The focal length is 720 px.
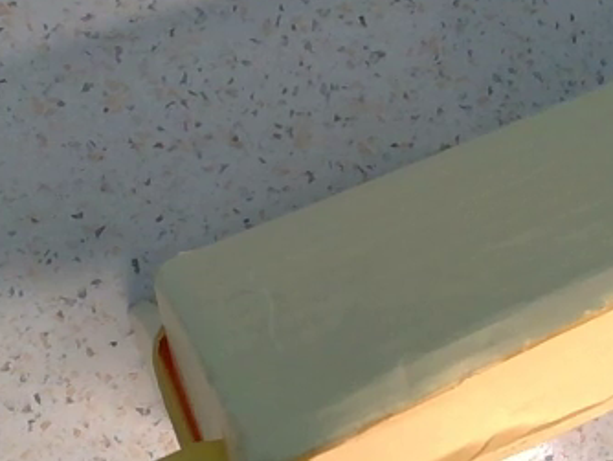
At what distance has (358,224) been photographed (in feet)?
0.36

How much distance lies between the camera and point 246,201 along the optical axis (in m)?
0.21

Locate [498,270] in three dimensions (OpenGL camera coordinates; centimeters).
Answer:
(2.6, -0.6, -10.3)

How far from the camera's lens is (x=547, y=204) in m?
0.11

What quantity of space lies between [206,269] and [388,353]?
2.8cm

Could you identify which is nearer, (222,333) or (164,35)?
(222,333)

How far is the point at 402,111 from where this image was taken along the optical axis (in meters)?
0.23

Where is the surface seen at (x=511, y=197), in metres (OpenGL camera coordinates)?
(0.031, 0.005, -0.112)

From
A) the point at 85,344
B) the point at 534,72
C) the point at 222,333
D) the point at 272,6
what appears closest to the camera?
the point at 222,333

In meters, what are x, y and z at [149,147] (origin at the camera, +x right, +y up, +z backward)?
(-0.046, 0.024, -0.206)

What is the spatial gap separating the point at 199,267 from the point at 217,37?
0.13 meters

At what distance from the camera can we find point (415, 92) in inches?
9.12

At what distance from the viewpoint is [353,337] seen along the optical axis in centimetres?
9.5

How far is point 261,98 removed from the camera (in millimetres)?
217

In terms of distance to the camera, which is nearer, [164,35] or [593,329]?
[593,329]

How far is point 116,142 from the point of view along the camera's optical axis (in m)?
0.20

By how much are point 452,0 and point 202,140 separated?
0.10m

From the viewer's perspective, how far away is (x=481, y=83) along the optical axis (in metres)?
0.24

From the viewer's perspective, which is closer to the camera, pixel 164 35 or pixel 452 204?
pixel 452 204

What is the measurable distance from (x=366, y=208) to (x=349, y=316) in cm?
2.0

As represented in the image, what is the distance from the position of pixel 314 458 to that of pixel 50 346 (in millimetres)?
130

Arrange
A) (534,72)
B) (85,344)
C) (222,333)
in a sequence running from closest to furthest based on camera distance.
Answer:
(222,333)
(85,344)
(534,72)
